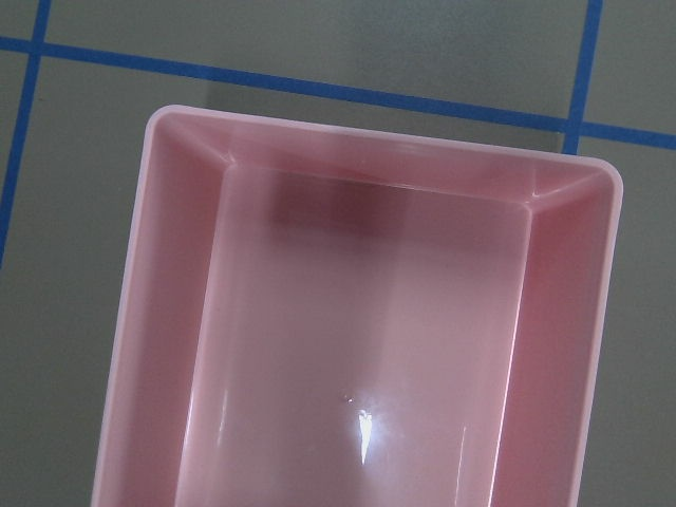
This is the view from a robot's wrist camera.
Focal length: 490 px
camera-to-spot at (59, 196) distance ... 36.8 cm.
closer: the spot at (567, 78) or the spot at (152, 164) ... The spot at (152, 164).
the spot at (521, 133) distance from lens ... 34.4 cm.
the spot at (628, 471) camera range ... 33.6 cm.
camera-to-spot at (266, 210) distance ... 35.3 cm.
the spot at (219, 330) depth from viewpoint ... 35.4 cm.
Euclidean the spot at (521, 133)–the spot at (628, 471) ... 24.6 cm.
